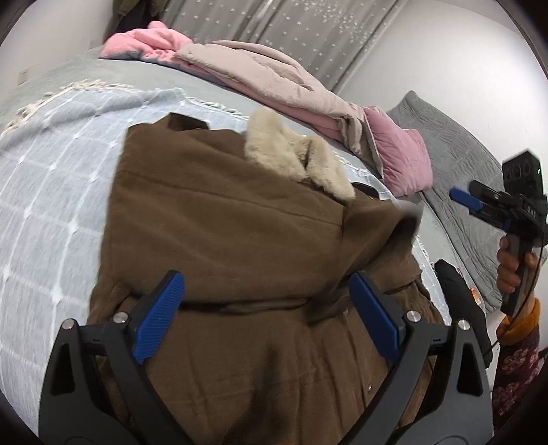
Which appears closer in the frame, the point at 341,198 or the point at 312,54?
the point at 341,198

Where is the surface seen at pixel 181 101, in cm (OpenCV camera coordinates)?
(-18.2, -24.9, 36.9)

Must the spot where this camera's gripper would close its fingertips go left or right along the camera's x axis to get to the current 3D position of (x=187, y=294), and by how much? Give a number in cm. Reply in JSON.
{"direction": "left", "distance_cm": 5.8}

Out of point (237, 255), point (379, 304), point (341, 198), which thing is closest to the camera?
point (379, 304)

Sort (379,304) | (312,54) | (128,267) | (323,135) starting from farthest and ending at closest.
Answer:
(312,54), (323,135), (128,267), (379,304)

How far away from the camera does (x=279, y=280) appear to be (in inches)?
7.46

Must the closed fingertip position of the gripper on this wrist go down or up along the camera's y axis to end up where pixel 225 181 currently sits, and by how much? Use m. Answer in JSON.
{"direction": "up", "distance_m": 0.079}

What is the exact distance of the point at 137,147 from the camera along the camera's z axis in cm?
18.8

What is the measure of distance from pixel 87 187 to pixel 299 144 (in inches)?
14.06

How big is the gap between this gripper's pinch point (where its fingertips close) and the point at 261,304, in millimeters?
56

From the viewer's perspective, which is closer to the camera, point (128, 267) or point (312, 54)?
point (128, 267)

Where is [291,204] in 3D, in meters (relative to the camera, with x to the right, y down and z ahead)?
(0.031, -0.020, 0.271)

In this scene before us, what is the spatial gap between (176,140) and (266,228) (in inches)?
5.86

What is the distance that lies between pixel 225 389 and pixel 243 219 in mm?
162

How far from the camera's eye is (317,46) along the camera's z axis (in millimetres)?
1510

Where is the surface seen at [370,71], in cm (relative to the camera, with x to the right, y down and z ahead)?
(110.6, -159.8, 165.0)

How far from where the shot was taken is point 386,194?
612 mm

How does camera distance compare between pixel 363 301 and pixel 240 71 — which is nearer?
pixel 363 301

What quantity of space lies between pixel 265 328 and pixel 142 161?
20.0 cm

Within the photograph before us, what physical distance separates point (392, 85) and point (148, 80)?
6.777 ft

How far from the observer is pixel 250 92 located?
0.579 m

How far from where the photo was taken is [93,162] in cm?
18.1

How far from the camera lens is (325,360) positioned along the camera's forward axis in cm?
16.5

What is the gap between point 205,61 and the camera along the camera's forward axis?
1.641ft

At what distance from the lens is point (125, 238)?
137mm

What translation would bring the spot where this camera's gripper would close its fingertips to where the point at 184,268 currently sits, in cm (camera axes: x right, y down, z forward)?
(-6.3, 0.2, 2.0)

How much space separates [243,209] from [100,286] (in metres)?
0.161
